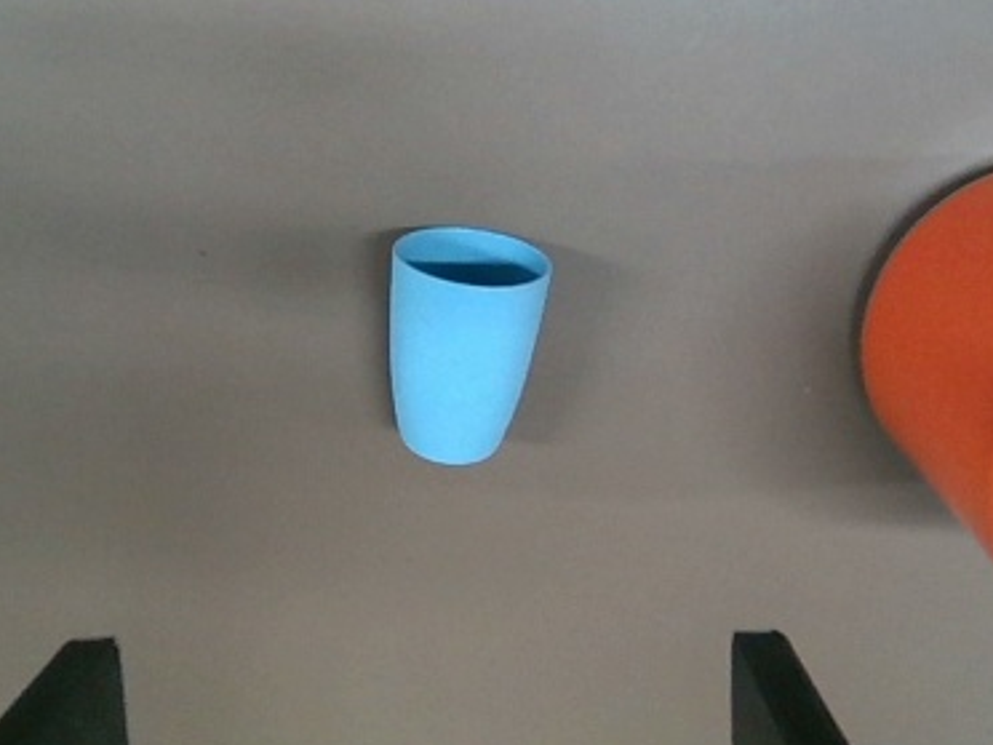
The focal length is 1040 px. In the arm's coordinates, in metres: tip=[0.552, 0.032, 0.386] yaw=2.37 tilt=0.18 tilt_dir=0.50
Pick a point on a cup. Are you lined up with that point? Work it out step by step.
Cup: at (471, 289)
Where the gripper would land: (507, 183)
Offset right in the image: about -0.015 m
Offset up in the image: about -0.038 m
Image right, in the arm's axes = (cos(yaw), sin(yaw)) = (cos(2.37), sin(2.37)) = (-0.717, 0.697)
Image up, in the arm's axes = (-sin(yaw), cos(yaw)) = (-0.697, -0.717)
Move = offset right * image right + offset up * image up = -0.015 * (-0.717, 0.697) + (-0.038) * (-0.697, -0.717) = (0.037, 0.017) m
New position = tip + move = (0.552, 0.032) + (0.037, 0.017) = (0.589, 0.049) m
Distance to move = sqrt(0.037^2 + 0.017^2) = 0.041 m
Lined up (within 0.02 m)? 0.041 >= 0.02, so no
